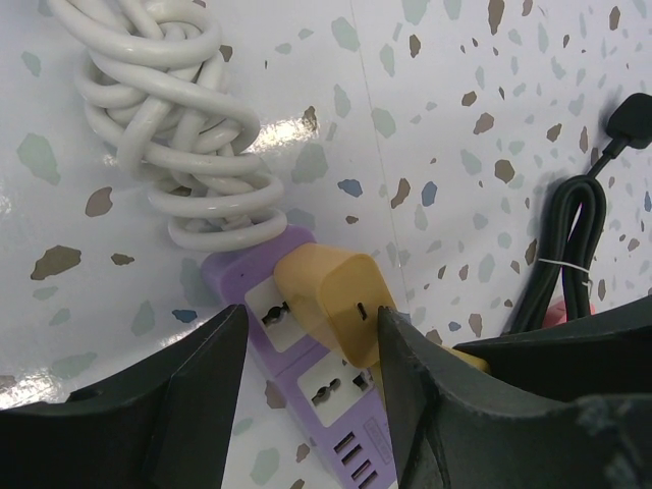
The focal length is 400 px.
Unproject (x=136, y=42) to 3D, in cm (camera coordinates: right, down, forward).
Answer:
(-6.1, -6.4, 12.3)

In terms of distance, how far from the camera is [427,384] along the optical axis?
79mm

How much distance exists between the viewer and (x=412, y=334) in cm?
11.1

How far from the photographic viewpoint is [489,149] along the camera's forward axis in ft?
0.886

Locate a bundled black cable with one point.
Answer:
(571, 245)

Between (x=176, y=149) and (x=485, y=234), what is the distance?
21.4cm

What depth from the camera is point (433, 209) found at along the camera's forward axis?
0.829ft

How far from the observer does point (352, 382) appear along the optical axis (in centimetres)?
20.1

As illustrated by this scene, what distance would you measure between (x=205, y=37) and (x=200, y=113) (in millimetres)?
25

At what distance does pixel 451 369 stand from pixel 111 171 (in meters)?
0.154

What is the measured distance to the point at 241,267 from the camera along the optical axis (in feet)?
0.543

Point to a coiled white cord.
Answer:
(178, 122)

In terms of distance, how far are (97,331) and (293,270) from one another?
0.300 feet

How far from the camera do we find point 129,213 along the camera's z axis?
17.1 cm

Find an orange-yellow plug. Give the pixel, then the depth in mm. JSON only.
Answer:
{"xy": [341, 301], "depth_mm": 140}

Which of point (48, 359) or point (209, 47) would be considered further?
point (48, 359)

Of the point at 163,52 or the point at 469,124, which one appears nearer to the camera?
the point at 163,52

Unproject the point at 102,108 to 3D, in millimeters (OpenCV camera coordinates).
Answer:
(-83, -50, 142)

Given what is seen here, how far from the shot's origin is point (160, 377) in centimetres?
8.2

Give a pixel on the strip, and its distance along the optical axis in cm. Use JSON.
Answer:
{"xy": [239, 275], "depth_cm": 16.5}
